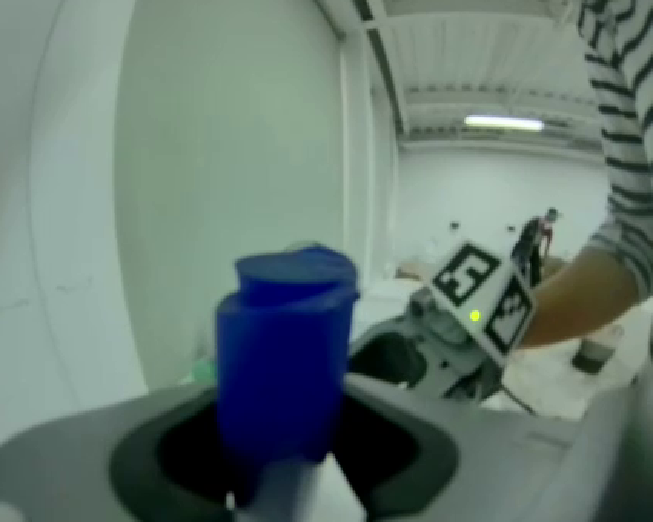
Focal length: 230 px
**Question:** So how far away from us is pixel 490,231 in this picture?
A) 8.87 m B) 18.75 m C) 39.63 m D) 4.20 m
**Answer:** D) 4.20 m

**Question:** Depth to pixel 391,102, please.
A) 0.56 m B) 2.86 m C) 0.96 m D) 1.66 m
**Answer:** B) 2.86 m

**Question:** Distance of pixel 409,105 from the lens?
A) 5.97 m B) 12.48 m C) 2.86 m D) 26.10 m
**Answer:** C) 2.86 m

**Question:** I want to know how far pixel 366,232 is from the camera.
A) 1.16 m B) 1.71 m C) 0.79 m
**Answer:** B) 1.71 m

